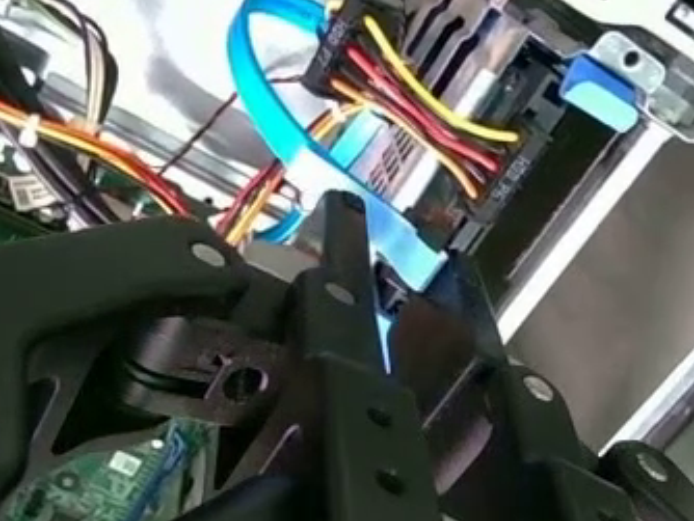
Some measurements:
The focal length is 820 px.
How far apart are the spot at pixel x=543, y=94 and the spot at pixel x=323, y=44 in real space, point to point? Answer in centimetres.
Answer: ~4.9 cm.
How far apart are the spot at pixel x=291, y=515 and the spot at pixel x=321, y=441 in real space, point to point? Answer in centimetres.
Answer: ~0.8 cm.
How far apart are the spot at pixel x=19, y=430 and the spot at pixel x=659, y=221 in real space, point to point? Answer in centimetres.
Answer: ~24.6 cm.
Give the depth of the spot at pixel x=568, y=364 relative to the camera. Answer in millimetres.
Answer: ~290 mm.
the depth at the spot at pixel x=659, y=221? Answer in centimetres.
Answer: ~27.6 cm.
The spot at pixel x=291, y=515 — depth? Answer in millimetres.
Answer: ~82 mm.
